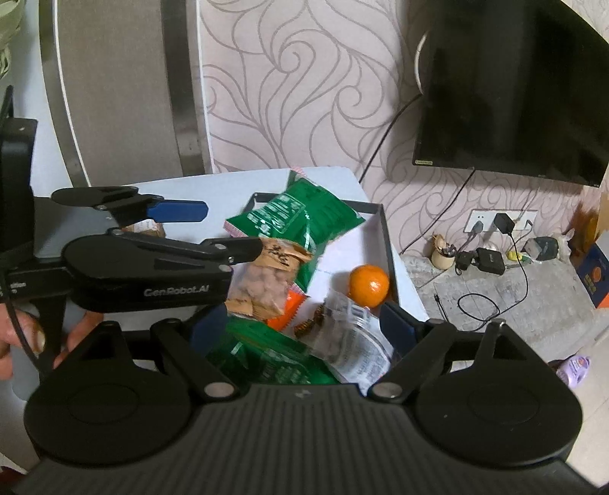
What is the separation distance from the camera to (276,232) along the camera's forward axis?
274 mm

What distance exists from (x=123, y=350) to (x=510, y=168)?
0.80 m

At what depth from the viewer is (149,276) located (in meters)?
0.11

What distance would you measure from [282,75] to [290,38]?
0.08 metres

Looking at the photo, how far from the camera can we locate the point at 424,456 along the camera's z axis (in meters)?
0.04

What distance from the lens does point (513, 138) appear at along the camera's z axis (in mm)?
519

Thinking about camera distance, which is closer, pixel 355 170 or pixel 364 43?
pixel 364 43

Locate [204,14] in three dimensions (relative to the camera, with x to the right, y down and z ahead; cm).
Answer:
(-19.1, -43.5, 39.9)

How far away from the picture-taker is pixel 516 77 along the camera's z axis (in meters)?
0.42

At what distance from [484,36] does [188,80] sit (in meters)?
0.59

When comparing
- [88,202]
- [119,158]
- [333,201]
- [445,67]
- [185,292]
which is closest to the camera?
[185,292]

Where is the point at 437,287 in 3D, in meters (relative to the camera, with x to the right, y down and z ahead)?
(0.388, 0.142, 0.755)

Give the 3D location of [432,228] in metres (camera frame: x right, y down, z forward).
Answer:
(0.383, -0.030, 0.785)

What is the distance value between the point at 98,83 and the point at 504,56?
0.85m

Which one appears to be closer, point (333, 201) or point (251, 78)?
point (333, 201)

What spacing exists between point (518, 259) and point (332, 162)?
0.76 m

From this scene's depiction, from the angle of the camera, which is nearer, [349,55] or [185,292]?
[185,292]

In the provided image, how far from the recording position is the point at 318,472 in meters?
0.03

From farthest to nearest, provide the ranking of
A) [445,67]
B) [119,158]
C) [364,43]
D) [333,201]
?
1. [119,158]
2. [364,43]
3. [445,67]
4. [333,201]

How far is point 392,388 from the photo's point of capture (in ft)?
0.18

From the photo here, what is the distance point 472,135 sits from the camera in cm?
51.9

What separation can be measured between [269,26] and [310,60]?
4.36 inches

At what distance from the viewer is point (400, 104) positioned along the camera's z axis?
21.83 inches
